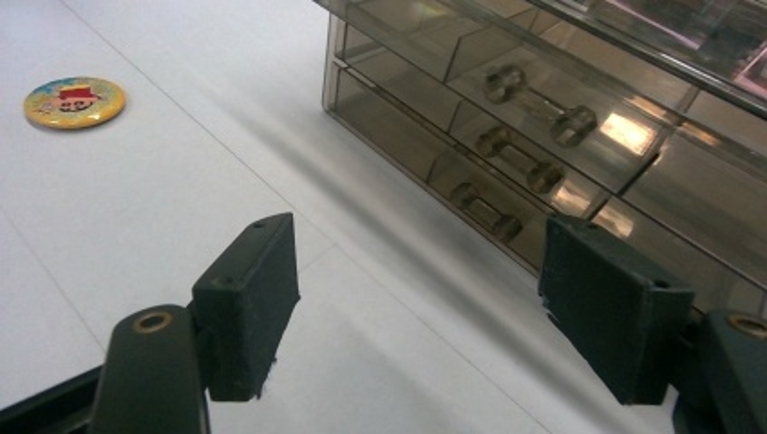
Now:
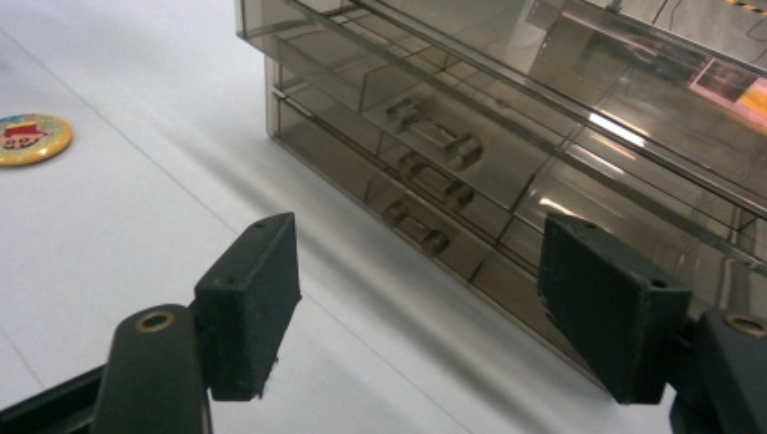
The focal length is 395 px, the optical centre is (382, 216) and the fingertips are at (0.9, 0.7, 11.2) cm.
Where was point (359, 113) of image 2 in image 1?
[444, 82]
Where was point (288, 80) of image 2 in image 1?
[355, 47]
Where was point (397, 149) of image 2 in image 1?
[474, 124]
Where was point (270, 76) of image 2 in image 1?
[332, 44]
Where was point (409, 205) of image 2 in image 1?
[480, 186]
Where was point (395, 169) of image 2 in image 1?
[467, 146]
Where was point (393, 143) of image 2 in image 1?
[470, 118]
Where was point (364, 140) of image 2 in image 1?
[434, 114]
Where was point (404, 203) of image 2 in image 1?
[474, 184]
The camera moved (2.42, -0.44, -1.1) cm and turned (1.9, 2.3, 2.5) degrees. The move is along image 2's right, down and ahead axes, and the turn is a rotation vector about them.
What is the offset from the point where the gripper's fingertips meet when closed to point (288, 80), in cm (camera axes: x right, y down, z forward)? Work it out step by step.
Same point in image 1: (355, 47)
Lens distortion: small
Without the rotation = (355, 47) rotated by (-1.9, -2.3, -2.5) degrees = (332, 63)
Shift in x = 332 - 288 = 44 px
Pixels from centre = 332 - 382 = -50 px
Depth = (focal length * move right - pixels from centre * move ahead) / shift = (395 * 2.42 - (-50) * (-1.1)) / 44 = (955.9 - 55) / 44 = 900.9 / 44 = 20.5 cm
Right of the camera = (x - centre x) * depth / focal length = (288 - 382) * 20.5 / 395 = -4.9 cm
Down from the camera = (y - centre y) * depth / focal length = (80 - 216) * 20.5 / 395 = -7.1 cm
From the fingertips = (right, down, depth) - fingertips = (-4.9, -7.1, 20.5) - (0.9, 0.7, 11.2) = (-5.8, -7.8, 9.3) cm
Between the fingers? no
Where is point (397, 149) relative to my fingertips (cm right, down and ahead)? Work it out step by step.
Same point in image 1: (474, 124)
Lens distortion: small
Without the rotation = (474, 124) rotated by (-1.9, -2.3, -2.5) degrees = (453, 135)
Shift in x = 453 - 397 = 56 px
Pixels from centre = 453 - 382 = 71 px
Depth = (focal length * move right - pixels from centre * move ahead) / shift = (395 * 2.42 - 71 * (-1.1)) / 56 = (955.9 - (-78.1)) / 56 = 1034 / 56 = 18.5 cm
Right of the camera = (x - centre x) * depth / focal length = (397 - 382) * 18.5 / 395 = 0.7 cm
Down from the camera = (y - centre y) * depth / focal length = (149 - 216) * 18.5 / 395 = -3.1 cm
From the fingertips = (right, down, depth) - fingertips = (0.7, -3.1, 18.5) - (0.9, 0.7, 11.2) = (-0.2, -3.8, 7.3) cm
Between the fingers? no
